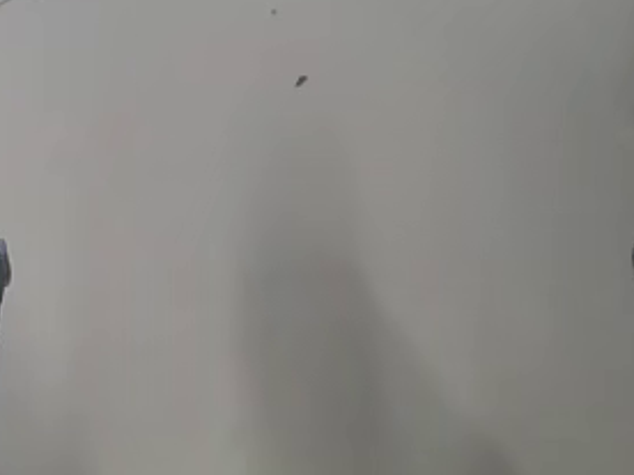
From where the camera sits, does the point at [366, 414] lie nearer than the point at [83, 203]?
Yes.

Which is nearer in depth, the point at [205, 411] or the point at [338, 184]?
I'd say the point at [205, 411].

Can you measure the point at [99, 5] to the point at [228, 134] in centimeters?
Best guess: 6.7 cm.

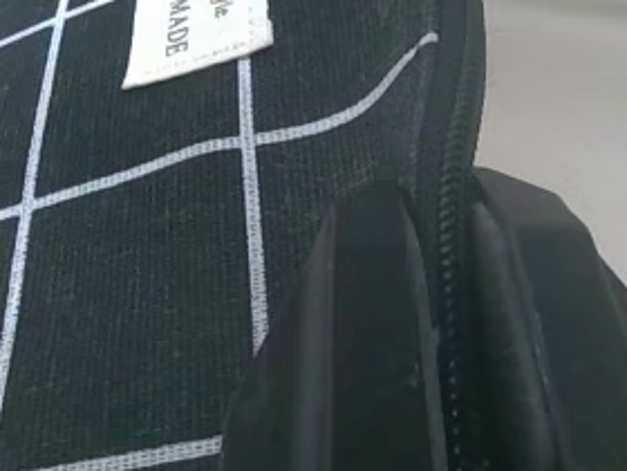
From where the camera sits, does the point at [130, 236] lie nearer than the point at [32, 14]?
Yes.

Which is nearer in depth, the point at [200, 99] or the point at [162, 433]?
I'd say the point at [162, 433].

Can you measure the point at [162, 433] to the point at [130, 236] in centimeters?
Best guess: 3.0 cm.

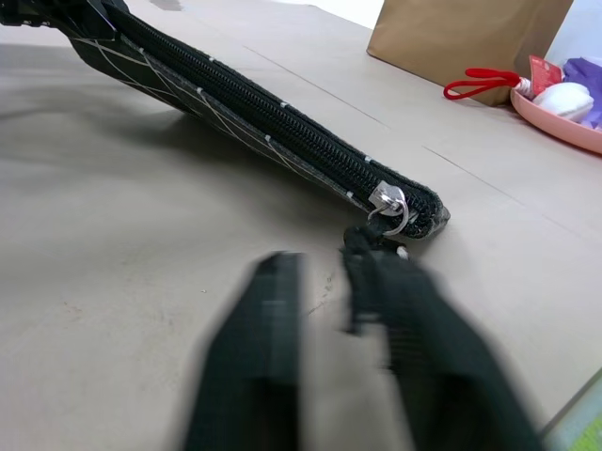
From where the camera sits, does the point at [162, 300] lie nearer than the point at [207, 205]?
Yes.

Which is nearer in depth, the point at [165, 381] or the point at [320, 91]?
I'd say the point at [165, 381].

Can you measure the point at [534, 281] to the point at [207, 205] in centimeters?
Best guess: 18.2 cm.

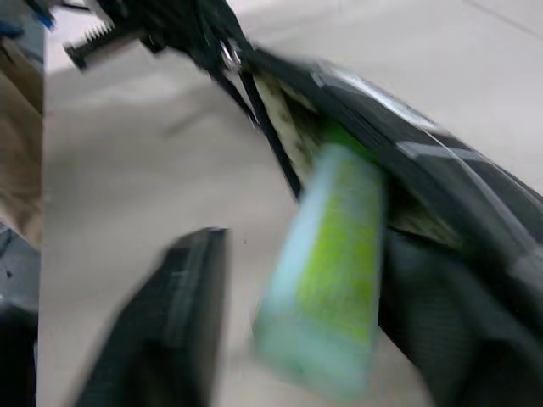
From where the camera sits, does the point at [84, 46] lie nearer than the point at [298, 317]?
No.

Which is nearer in depth, the point at [307, 374] or the point at [320, 23]?
I'd say the point at [307, 374].

Can you measure the point at [298, 317] to the point at [20, 228] in centimeters?
Best guess: 101.0 cm.

